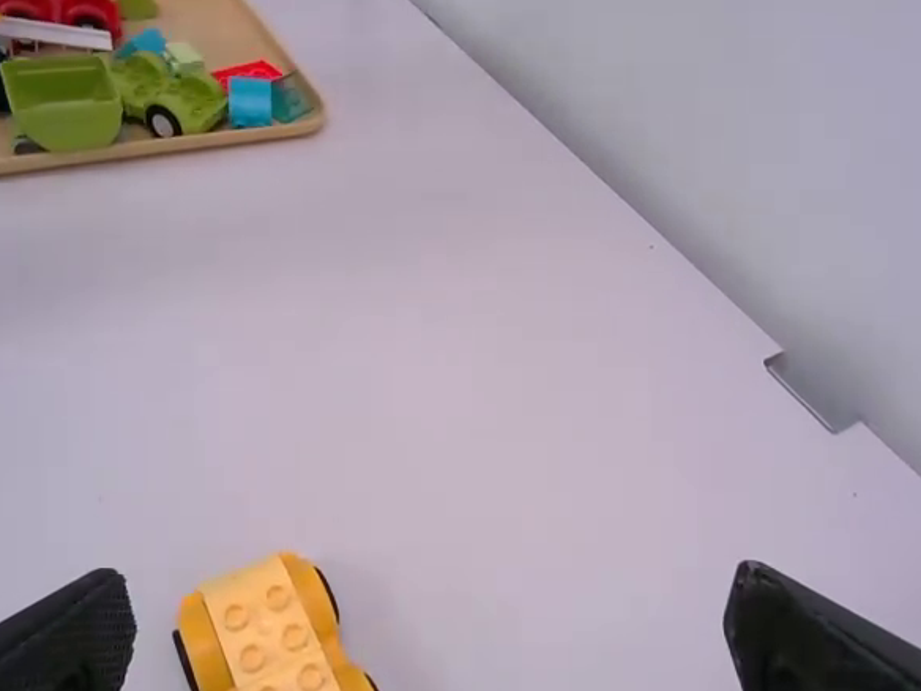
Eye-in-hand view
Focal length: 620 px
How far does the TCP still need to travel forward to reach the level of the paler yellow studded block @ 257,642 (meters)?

The forward offset of the paler yellow studded block @ 257,642 from the gripper's fingertips along the approach axis is 0.087m.

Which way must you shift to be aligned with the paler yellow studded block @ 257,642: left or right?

The side of the gripper that the paler yellow studded block @ 257,642 is on is the left.

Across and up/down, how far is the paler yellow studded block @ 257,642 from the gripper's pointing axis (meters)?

The sideways and vertical offset from the gripper's axis to the paler yellow studded block @ 257,642 is 0.061m to the left and 0.112m down.

